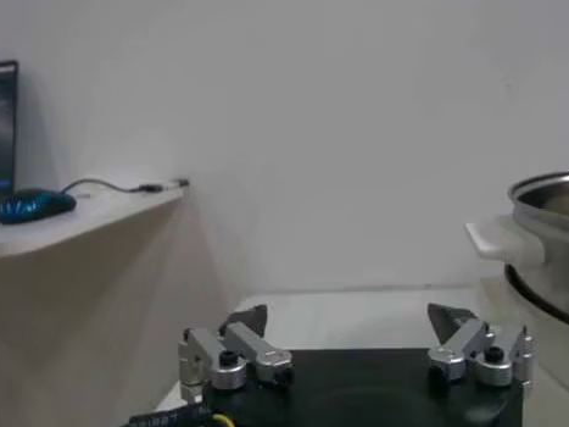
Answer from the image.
- spatial distance the spot at pixel column 274, row 149 to the spot at pixel column 561, row 142 (cm): 45.4
- viewer distance to the spot at pixel column 424, row 410 (cm): 12.7
- depth reading for the spot at pixel column 396, row 171 (cm): 64.1
- range to the spot at pixel column 390, row 288 (cm): 68.0
- nearer of the spot at pixel column 565, row 240 and the spot at pixel column 561, row 142: spot at pixel column 565, row 240
